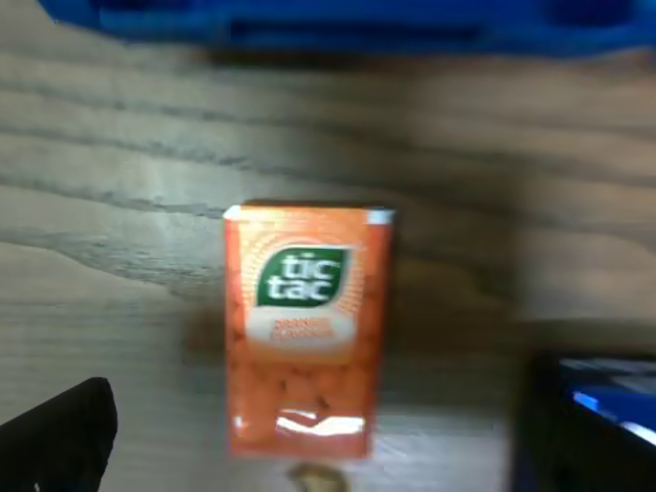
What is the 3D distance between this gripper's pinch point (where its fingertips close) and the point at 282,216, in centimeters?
4.4

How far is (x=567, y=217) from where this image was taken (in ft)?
0.39

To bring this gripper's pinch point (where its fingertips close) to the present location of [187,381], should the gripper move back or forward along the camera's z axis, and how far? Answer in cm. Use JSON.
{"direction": "forward", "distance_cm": 2.6}

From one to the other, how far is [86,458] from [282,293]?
0.05m

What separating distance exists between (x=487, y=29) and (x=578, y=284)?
0.07 meters

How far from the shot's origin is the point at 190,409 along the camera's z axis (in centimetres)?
12.3

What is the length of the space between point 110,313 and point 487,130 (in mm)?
112

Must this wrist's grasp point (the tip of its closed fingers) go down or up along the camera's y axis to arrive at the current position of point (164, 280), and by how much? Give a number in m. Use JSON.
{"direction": "up", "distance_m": 0.027}

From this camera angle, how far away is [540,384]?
4.48 inches

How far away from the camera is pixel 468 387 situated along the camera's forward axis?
4.89 inches

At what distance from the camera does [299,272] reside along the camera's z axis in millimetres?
103

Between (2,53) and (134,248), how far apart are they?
60 millimetres

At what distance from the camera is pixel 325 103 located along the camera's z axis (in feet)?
0.37

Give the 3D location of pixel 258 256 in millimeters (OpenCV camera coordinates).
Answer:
(-16, 2, 102)

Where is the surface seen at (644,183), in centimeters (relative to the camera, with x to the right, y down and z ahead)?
(8.2, -1.6, 11.8)

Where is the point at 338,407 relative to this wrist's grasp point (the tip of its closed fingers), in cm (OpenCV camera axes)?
(0.6, 0.5, 1.6)

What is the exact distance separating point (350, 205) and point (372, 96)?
0.03 metres

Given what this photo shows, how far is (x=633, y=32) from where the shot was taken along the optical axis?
0.08 meters

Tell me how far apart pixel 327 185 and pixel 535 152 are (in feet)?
0.18

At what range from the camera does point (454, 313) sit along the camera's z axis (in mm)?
121

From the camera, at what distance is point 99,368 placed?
12.1 centimetres

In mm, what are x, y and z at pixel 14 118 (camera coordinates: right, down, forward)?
(-82, -34, 112)
